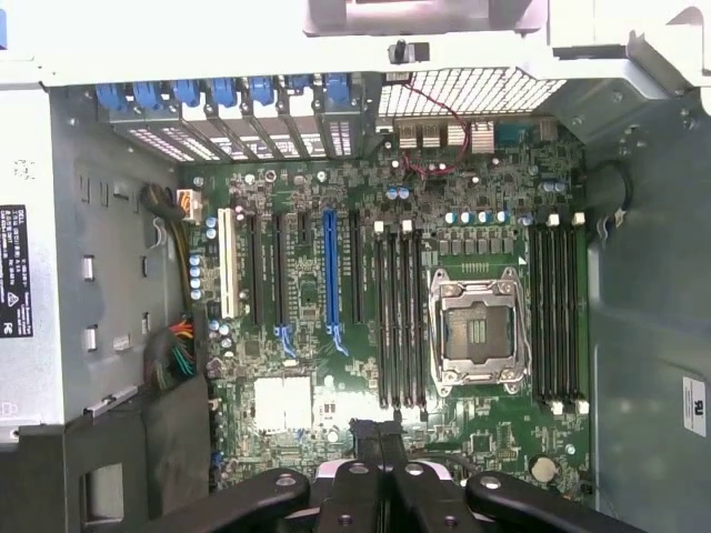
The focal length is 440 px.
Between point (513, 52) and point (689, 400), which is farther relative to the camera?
point (689, 400)

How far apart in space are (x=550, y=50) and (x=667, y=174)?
110mm

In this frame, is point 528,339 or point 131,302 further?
point 528,339

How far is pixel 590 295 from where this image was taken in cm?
35.3

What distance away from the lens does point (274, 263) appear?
0.355 m

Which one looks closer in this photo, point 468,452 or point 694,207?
point 694,207

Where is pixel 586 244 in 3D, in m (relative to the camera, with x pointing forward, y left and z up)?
(0.352, -0.187, 0.022)

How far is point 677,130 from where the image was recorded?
9.56 inches

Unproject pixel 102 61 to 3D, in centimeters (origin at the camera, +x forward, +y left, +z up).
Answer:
(20.4, 11.9, 9.9)

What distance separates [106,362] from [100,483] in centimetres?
6.4

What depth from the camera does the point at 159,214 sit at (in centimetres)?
29.9

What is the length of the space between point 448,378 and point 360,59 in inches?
9.80

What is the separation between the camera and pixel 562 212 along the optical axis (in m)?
0.346

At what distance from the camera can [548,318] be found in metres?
0.353

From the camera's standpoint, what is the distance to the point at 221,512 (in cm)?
8.1

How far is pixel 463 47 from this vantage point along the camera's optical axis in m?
0.203

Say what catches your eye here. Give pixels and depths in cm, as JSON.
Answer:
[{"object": "silver CPU socket", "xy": [478, 333], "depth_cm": 35.3}]
